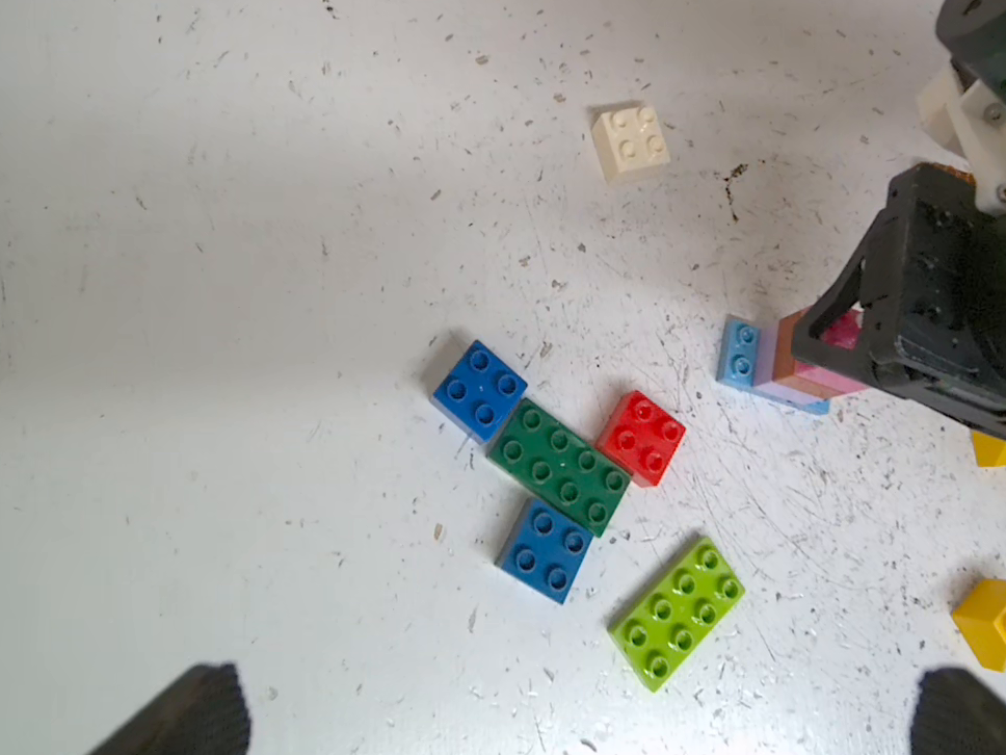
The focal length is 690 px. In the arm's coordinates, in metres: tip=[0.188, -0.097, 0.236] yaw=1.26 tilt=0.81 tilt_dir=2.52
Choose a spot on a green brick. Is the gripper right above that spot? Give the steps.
Green brick: pixel (545, 456)
Where the gripper would land: (424, 587)
Gap right in the image ≈ 0.050 m
Gap up in the image ≈ 0.053 m
Image right, in the arm's axes = (cos(yaw), sin(yaw)) = (cos(1.26), sin(1.26)) = (0.306, 0.952)
Image up, in the arm's axes = (-sin(yaw), cos(yaw)) = (-0.952, 0.306)
Move = gap right × image right + gap up × image up = 0.050 × (0.306, 0.952) + 0.053 × (-0.952, 0.306) = (-0.035, 0.064) m
Target = tip + move = (0.188, -0.097) + (-0.035, 0.064) = (0.153, -0.033) m
Length of the move = √((-0.035)² + 0.064²) = 0.073 m
Lined up (within 0.02 m)? 0.073 ≥ 0.02, so no
